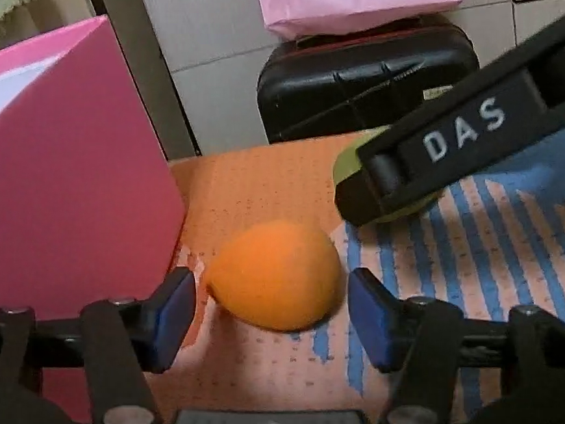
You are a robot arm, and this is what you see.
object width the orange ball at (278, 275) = 4.5 centimeters
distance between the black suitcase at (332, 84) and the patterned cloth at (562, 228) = 54.9 centimeters
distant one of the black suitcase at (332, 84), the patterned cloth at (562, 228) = The black suitcase
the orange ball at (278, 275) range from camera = 15.7 centimeters
